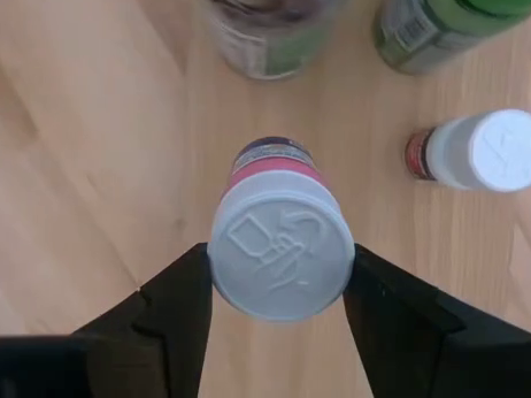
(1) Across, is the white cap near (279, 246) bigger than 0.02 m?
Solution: yes
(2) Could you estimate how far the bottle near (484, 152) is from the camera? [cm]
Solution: about 14.7 cm
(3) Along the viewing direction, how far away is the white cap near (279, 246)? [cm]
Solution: about 9.3 cm
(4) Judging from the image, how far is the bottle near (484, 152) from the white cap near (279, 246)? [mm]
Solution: about 106 mm
